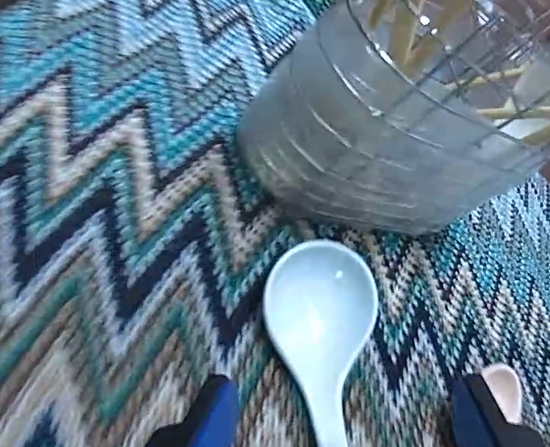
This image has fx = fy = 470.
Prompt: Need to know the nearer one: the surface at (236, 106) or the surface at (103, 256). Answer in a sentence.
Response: In this photo, of the surface at (236, 106) and the surface at (103, 256), the one closer to the camera is the surface at (103, 256).

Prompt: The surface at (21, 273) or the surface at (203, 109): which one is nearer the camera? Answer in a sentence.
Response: Of the two, the surface at (21, 273) and the surface at (203, 109), the one nearest the camera is the surface at (21, 273).

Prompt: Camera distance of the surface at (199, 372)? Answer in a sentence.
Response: The depth of the surface at (199, 372) is 6.7 inches.

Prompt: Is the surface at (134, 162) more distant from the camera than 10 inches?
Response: No

